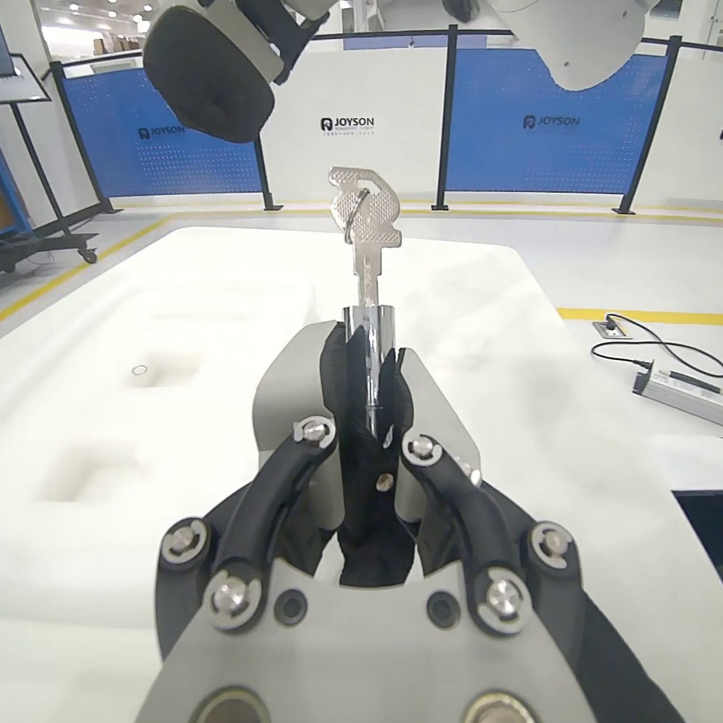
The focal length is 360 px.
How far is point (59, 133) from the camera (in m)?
2.654
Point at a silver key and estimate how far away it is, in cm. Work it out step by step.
Pixel: (365, 211)
Edges: (362, 169), (372, 305)
Apparent size = sqrt((372 - 362)**2 + (305 - 169)**2) = 136 px
Real size ~ 4.7 cm
Depth = focal length * real size / apparent size = 360 * 4.7 / 136 = 12.4 cm
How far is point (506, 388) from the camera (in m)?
0.308
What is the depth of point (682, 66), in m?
2.156
